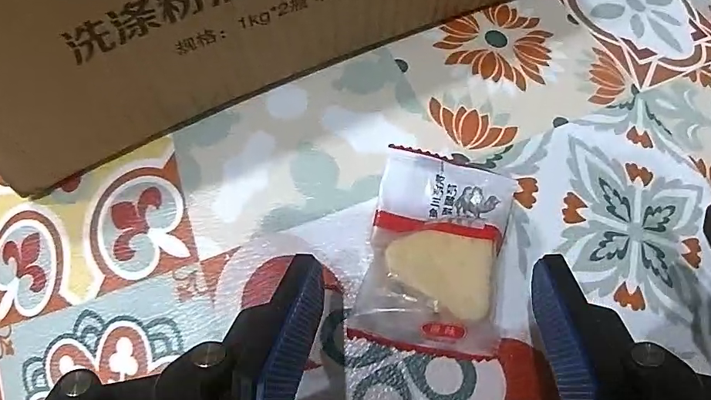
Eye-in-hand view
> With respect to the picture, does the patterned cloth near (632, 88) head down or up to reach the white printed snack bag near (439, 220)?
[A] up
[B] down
B
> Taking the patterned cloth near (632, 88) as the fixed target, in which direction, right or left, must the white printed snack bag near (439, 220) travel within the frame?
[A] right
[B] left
A
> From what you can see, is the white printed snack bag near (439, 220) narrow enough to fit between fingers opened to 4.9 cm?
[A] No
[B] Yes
B
